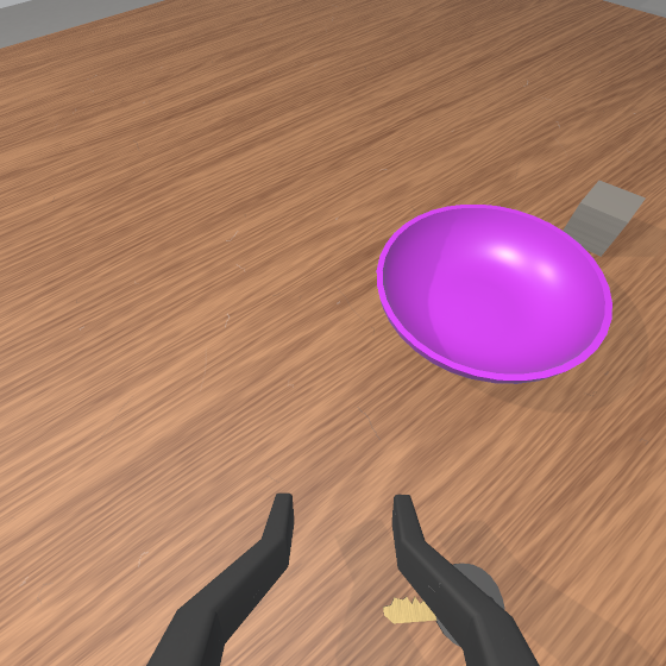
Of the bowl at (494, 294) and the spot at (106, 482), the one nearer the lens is the spot at (106, 482).
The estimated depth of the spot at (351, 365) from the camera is 0.191 m.
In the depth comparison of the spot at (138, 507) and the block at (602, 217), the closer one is the spot at (138, 507).
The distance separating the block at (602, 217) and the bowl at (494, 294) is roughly 0.075 m.
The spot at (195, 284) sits 0.225 m from the camera.
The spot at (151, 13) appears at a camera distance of 0.469 m.
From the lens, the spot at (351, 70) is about 0.362 m away.
